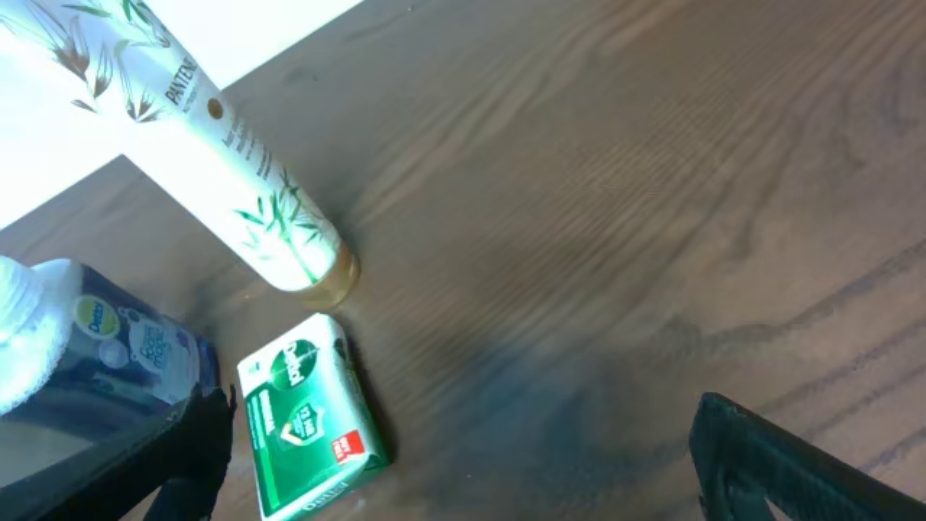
**Question:** If the photo is trimmed a little at a time from the top, which of the long tube near <217, 138> or the bottle near <102, 348> gets cut off first?
**Answer:** The long tube

**Question:** Which half of the picture (right or left) would you mask so that the bottle near <102, 348> stays visible?
**Answer:** Right

**Question:** Scanning this photo from bottom to top, which of the long tube near <217, 138> or the bottle near <102, 348> do you reach last?
**Answer:** The long tube

